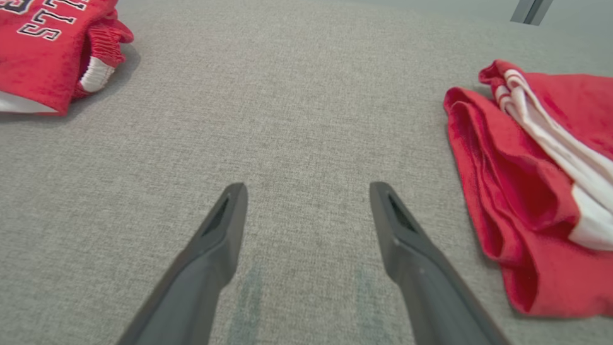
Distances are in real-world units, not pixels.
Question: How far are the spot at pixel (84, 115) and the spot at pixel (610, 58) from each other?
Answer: ~46.1 centimeters

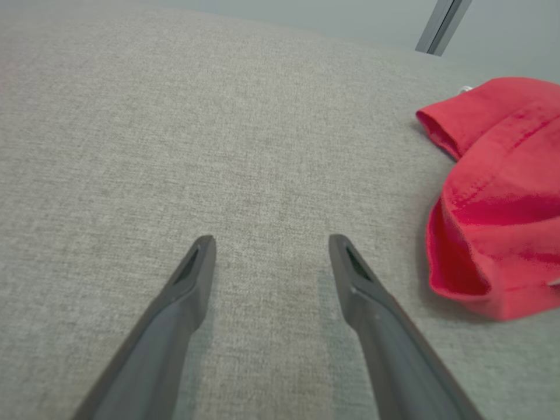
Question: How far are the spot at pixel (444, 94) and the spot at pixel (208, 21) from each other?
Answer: ~22.7 centimeters

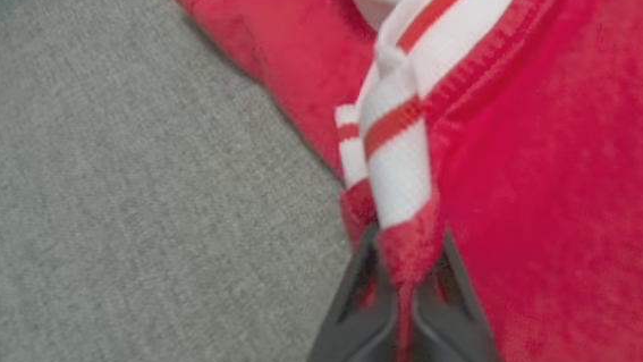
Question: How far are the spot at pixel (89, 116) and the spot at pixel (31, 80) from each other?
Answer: ~2.2 centimeters

